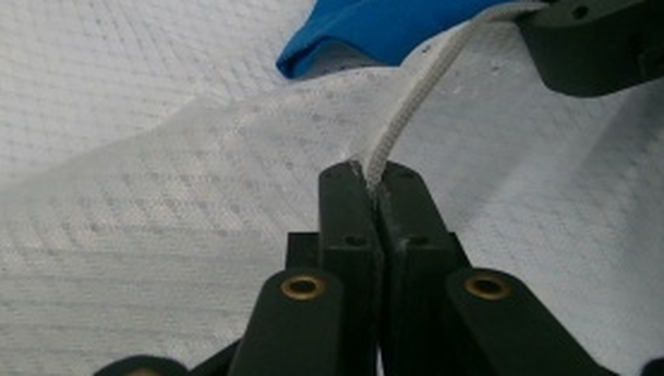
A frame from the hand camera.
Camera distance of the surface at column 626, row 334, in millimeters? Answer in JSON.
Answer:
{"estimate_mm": 137}
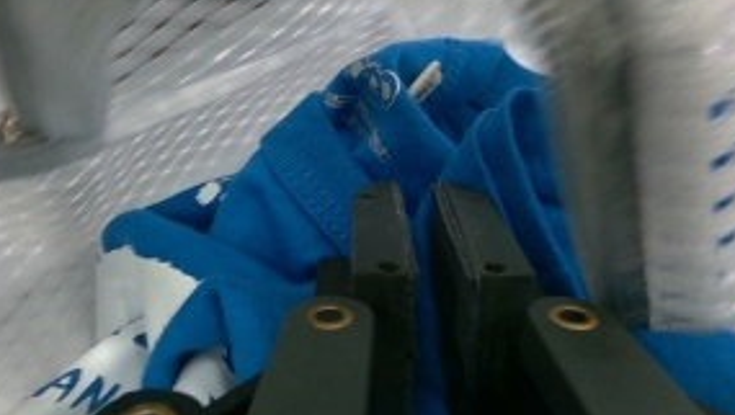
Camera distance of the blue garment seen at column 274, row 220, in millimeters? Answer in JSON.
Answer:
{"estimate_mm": 110}
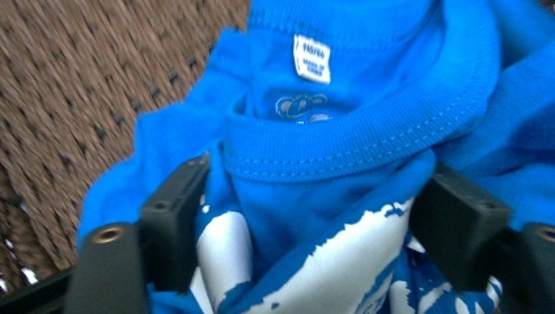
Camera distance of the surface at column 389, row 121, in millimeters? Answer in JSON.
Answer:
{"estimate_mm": 74}
